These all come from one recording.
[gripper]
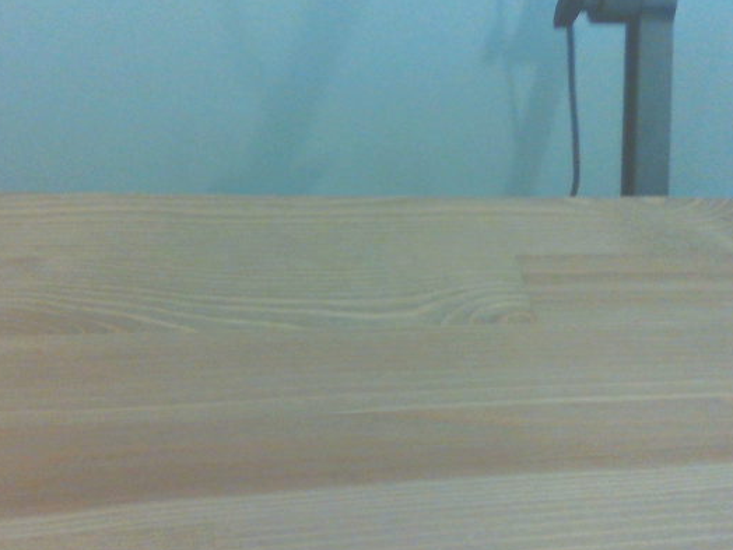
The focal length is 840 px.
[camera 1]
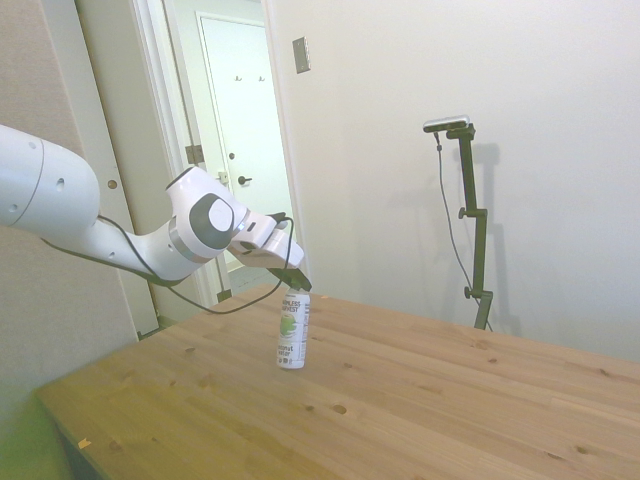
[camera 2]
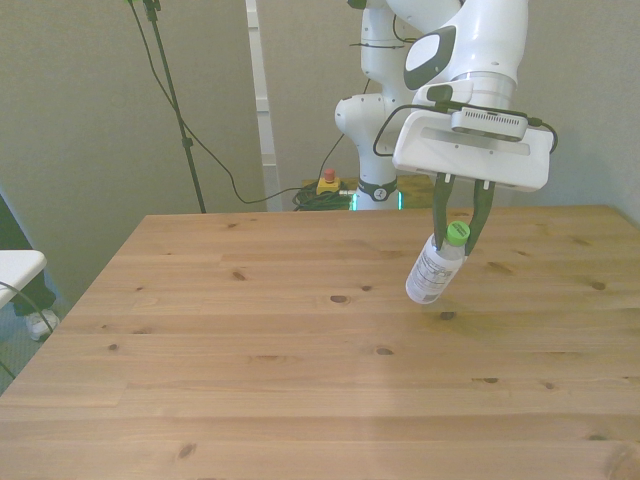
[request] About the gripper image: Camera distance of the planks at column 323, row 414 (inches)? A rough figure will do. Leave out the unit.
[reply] 15
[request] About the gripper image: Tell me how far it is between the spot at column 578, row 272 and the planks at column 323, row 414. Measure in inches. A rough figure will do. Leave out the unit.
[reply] 7
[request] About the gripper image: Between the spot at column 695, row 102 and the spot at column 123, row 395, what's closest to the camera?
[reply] spot at column 123, row 395
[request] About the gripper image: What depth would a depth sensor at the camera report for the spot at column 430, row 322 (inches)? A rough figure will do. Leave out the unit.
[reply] 17
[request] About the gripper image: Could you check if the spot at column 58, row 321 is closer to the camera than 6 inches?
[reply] Nope
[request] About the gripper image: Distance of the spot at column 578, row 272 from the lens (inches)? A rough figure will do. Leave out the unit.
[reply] 18
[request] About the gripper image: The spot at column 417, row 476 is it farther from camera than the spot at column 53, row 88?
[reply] Nope
